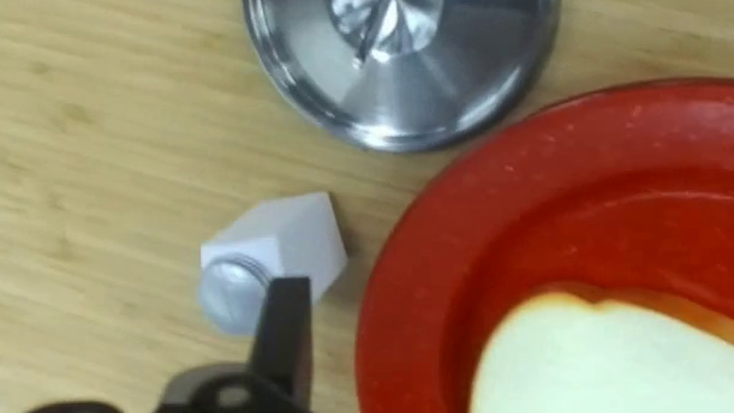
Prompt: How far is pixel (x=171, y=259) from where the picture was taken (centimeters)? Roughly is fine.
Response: 42

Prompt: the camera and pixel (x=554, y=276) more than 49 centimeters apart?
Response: No.

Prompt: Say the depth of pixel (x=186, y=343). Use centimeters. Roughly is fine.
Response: 44

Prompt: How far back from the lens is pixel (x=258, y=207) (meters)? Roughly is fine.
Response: 0.39

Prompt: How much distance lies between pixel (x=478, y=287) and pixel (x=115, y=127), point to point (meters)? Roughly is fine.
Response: 0.18

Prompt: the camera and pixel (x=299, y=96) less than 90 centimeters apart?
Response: Yes.

